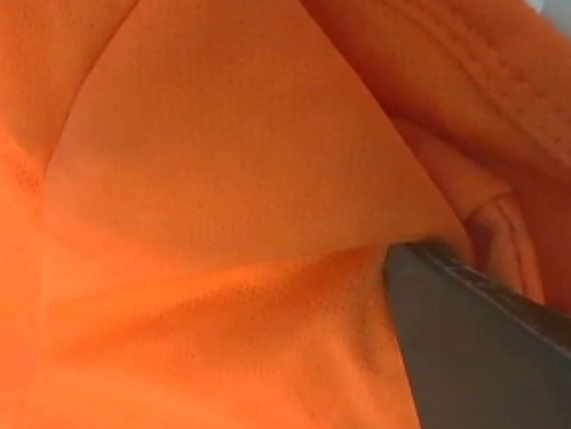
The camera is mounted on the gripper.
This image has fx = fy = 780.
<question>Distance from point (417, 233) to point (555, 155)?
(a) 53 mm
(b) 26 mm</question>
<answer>(b)</answer>
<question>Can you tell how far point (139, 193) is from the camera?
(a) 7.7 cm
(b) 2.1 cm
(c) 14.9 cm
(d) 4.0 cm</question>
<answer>(c)</answer>
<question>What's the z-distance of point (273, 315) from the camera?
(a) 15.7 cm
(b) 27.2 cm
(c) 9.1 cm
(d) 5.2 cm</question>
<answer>(a)</answer>
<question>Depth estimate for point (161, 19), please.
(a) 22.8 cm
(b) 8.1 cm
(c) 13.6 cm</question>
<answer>(c)</answer>
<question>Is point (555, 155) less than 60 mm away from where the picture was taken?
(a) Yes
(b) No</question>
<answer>(b)</answer>
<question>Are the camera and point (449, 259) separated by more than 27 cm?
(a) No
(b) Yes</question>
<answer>(a)</answer>
